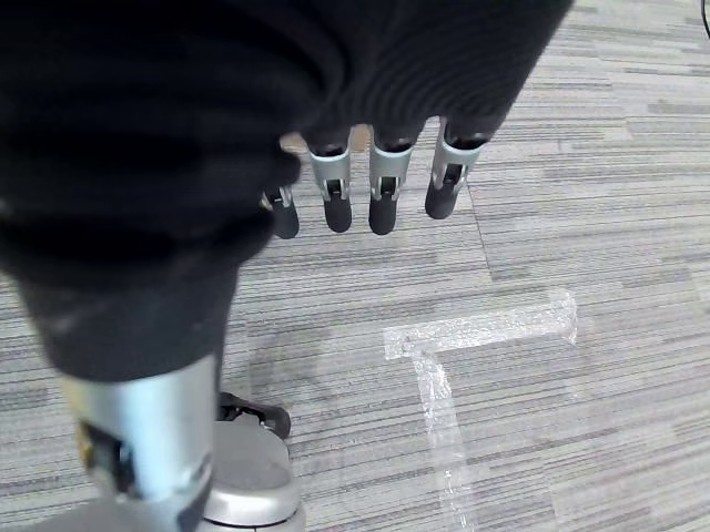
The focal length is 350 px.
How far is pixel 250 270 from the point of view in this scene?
57.3 centimetres

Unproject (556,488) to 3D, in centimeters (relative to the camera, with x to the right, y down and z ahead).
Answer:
(34.5, 32.2, 54.8)

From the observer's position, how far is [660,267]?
69.1cm

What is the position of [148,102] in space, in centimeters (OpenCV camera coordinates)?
(-2.5, -2.4, 4.5)

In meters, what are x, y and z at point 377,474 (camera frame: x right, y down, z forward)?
(0.059, 0.284, 0.518)

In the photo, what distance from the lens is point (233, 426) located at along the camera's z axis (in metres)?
0.34

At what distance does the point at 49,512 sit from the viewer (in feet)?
1.43

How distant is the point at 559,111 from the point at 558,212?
259mm

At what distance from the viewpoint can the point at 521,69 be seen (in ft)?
0.24

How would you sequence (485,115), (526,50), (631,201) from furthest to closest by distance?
(631,201), (485,115), (526,50)

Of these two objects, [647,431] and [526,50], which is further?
[647,431]

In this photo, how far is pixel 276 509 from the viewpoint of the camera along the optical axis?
0.834 feet

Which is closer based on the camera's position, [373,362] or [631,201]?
[373,362]

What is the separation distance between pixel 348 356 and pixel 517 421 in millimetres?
296

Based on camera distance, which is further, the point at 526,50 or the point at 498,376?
the point at 498,376

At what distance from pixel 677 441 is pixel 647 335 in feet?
0.61

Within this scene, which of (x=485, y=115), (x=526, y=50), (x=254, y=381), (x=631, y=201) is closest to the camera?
(x=526, y=50)

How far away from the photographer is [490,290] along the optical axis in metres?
0.63

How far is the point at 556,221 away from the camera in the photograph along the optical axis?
0.69 meters

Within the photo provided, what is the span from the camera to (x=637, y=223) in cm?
71.6

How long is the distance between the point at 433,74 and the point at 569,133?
0.90 meters

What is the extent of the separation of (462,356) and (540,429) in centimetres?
17.0

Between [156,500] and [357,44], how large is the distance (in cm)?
15.2
